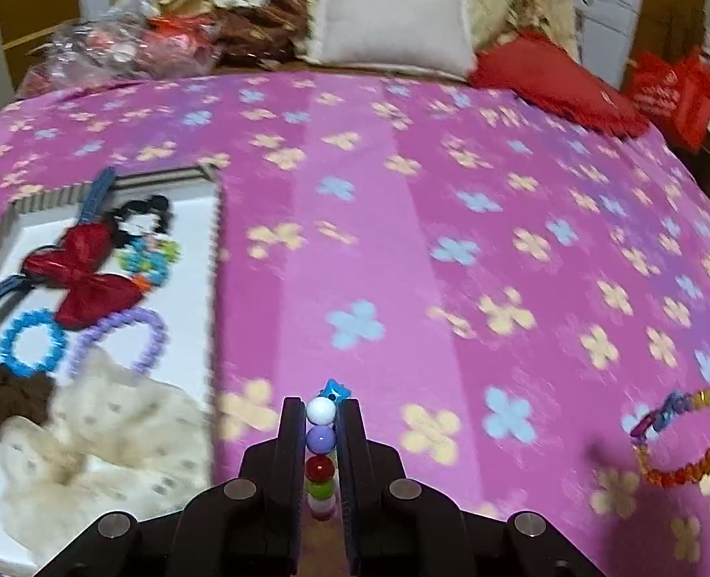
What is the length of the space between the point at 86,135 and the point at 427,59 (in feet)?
2.445

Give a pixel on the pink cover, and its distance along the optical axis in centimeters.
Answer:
(455, 255), 33.8 centimeters

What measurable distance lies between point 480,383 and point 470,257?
126mm

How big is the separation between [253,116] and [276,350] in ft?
1.285

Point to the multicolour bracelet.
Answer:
(321, 453)

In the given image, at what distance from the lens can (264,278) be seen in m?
0.297

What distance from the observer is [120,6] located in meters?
0.700

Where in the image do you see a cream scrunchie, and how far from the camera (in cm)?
[105, 446], 16.0 cm

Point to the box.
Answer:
(205,281)

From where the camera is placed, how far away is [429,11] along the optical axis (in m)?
0.842

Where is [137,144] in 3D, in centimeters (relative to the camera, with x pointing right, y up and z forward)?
(-27.5, 19.1, 44.8)

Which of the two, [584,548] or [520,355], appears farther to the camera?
[520,355]

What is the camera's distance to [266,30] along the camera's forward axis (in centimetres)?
77.0

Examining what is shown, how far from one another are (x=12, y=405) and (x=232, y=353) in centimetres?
15.0

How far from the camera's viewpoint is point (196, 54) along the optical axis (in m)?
0.737

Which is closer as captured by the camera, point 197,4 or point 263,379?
point 263,379

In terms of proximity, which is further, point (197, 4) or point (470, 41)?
point (470, 41)

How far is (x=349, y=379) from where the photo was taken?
0.800ft

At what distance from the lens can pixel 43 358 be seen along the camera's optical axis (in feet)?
0.707

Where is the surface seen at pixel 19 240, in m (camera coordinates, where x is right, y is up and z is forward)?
(-0.332, 0.055, 0.303)

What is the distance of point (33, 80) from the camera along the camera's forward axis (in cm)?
65.5
